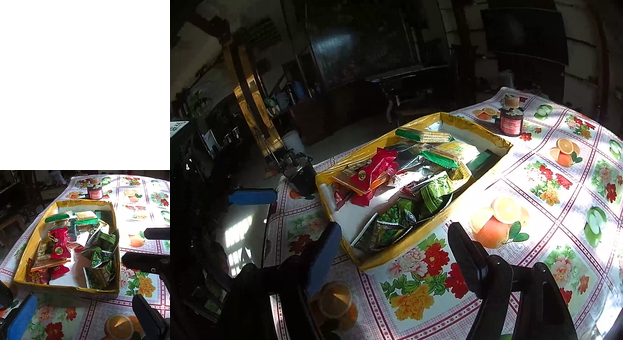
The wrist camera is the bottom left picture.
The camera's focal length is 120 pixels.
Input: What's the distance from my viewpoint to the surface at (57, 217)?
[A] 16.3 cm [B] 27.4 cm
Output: B
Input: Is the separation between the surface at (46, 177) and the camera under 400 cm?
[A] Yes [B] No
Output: A
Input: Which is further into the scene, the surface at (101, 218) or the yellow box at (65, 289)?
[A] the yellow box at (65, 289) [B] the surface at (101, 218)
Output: B
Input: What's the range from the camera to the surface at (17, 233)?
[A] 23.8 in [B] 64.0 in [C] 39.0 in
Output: B
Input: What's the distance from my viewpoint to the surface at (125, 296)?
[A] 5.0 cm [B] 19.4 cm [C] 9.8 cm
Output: B
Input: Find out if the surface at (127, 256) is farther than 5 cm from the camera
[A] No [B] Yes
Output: B
